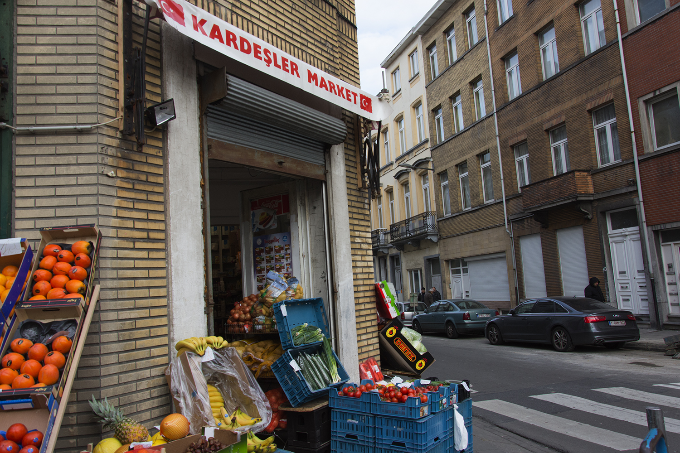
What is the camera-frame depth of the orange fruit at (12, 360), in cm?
310.4
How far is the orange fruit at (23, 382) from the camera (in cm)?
301.4
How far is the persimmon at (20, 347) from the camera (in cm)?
319.3
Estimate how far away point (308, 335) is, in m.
5.480
